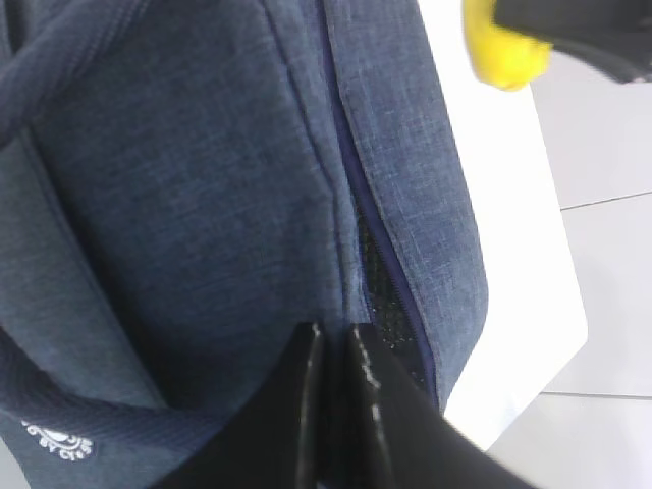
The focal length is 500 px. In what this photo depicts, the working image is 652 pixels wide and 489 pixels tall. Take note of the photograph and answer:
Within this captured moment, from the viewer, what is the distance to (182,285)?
0.11m

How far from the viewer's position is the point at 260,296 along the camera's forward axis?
107 mm

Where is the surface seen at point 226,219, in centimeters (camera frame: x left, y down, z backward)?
(2.1, -0.2, -10.4)

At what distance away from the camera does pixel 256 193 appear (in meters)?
0.10

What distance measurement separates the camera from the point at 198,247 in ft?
0.35

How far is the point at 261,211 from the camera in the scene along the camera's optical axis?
0.10 meters

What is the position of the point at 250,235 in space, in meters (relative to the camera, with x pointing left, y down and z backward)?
(0.016, 0.001, -0.104)

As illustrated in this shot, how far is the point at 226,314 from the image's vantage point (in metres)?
0.11

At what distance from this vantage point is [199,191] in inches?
4.05

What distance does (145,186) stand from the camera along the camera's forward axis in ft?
0.34

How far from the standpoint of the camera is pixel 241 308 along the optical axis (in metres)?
0.11

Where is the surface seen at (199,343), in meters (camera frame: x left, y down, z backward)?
(0.029, 0.025, -0.112)
